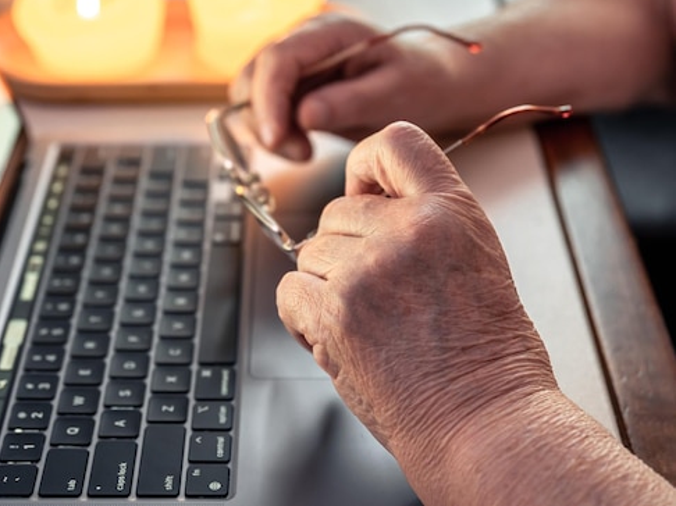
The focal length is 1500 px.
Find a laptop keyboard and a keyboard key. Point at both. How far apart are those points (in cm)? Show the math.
Laptop keyboard: at (118, 338), depth ≈ 65.6 cm
Keyboard key: at (162, 460), depth ≈ 60.4 cm
Offset in the image plane ≈ 5.0 cm
Depth offset = 65.6 - 60.4 = 5.2 cm
Straight-line distance = √(offset in the image plane² + depth offset²) = √(5.0² + 5.2²) = 7.2 cm
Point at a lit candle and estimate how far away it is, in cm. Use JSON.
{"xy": [92, 18], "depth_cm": 77.1}
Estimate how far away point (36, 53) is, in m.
0.797
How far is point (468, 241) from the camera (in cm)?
57.1
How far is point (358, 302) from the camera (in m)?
0.569
